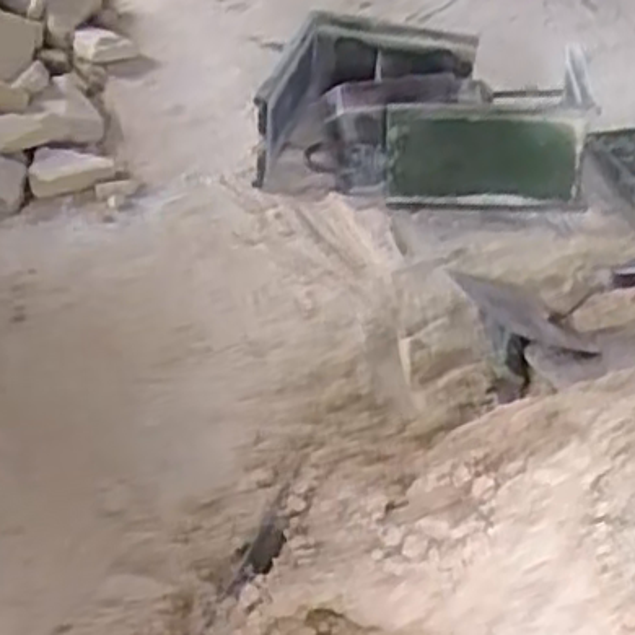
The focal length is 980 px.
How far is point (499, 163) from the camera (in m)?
1.022
